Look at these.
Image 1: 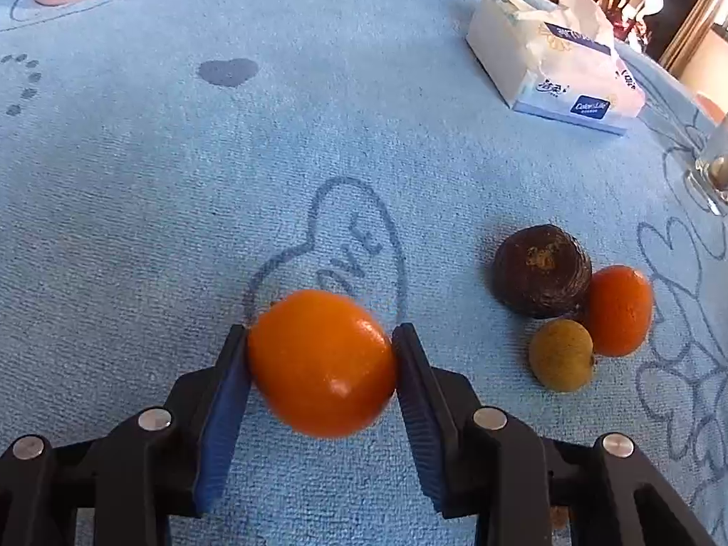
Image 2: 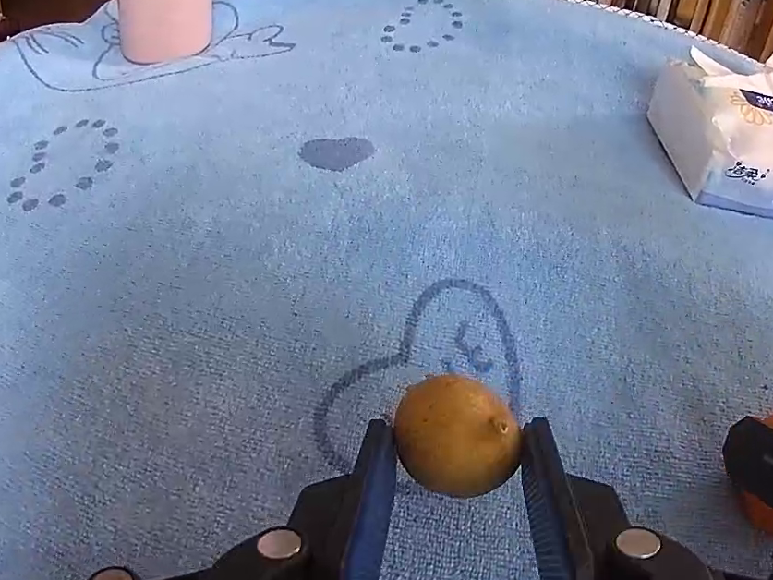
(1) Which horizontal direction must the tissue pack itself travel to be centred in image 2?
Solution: left
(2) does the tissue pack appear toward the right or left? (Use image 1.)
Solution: right
